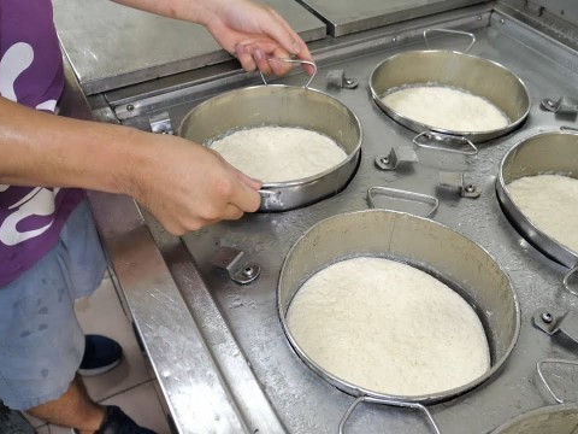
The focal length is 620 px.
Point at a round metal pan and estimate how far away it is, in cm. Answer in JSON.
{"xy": [417, 253], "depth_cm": 63.6}
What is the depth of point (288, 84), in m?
0.771
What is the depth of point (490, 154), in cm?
69.5
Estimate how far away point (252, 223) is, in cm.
61.2
